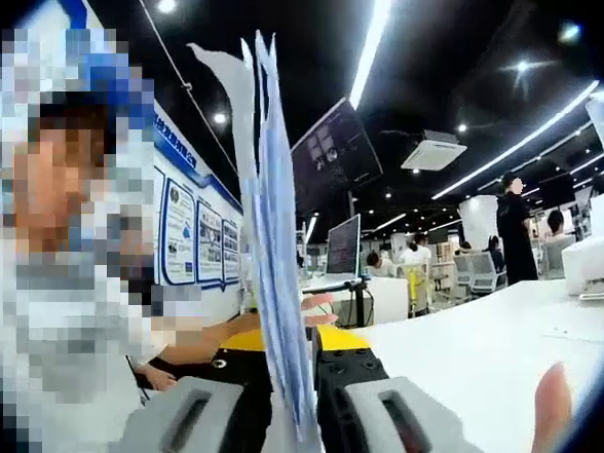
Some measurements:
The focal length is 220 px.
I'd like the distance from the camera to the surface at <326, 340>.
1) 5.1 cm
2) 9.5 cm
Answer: 2
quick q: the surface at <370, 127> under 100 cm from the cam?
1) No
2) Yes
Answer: 1
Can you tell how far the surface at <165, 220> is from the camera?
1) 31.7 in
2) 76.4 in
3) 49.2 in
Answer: 2
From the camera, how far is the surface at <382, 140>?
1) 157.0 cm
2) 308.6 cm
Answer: 2
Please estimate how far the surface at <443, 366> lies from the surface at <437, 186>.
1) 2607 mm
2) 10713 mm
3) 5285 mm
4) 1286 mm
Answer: 3
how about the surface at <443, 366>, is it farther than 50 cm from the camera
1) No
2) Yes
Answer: 1
